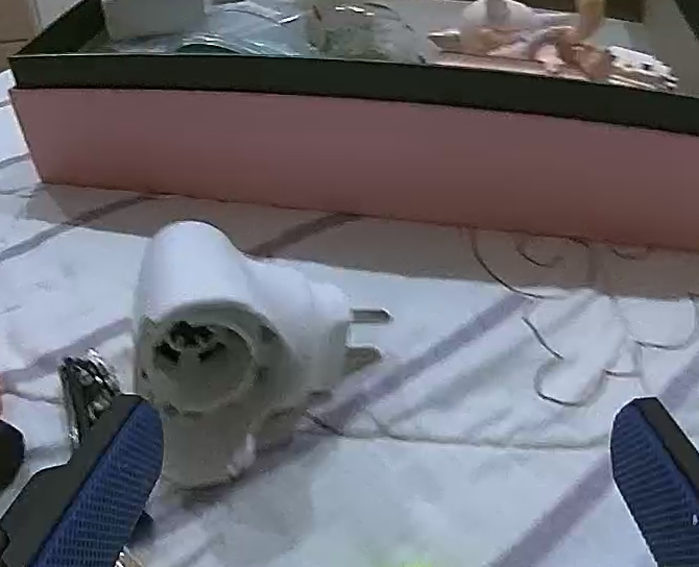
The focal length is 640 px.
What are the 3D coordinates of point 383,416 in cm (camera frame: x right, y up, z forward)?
(0.9, -3.5, 16.7)

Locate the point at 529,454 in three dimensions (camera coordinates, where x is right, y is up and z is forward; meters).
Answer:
(0.045, -0.044, 0.156)

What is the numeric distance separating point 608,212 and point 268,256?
11.4 centimetres

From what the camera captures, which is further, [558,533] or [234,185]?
[234,185]

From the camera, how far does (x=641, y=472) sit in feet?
0.328

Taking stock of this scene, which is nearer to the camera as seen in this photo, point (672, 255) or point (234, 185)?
point (672, 255)

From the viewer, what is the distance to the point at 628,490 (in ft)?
0.345

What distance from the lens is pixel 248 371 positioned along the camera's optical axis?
148 mm

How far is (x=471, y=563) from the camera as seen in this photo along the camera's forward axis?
137mm

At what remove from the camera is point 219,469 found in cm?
15.3

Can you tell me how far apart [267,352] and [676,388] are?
0.113m

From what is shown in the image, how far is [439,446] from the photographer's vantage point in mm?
160

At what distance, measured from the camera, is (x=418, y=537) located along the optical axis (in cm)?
14.3

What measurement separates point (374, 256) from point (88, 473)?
0.136 metres

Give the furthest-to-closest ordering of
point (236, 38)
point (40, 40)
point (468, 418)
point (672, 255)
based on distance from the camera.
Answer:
point (236, 38)
point (40, 40)
point (672, 255)
point (468, 418)

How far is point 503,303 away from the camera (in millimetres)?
193

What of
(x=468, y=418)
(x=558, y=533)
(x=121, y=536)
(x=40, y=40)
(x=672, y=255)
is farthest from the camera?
(x=40, y=40)

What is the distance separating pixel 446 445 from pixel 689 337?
0.276ft

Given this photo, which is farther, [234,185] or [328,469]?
[234,185]

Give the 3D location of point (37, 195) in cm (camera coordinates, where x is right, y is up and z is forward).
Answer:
(-13.0, 3.4, 24.4)

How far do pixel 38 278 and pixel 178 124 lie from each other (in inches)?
2.92

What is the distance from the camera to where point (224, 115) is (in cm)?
21.0

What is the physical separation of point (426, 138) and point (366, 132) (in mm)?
19
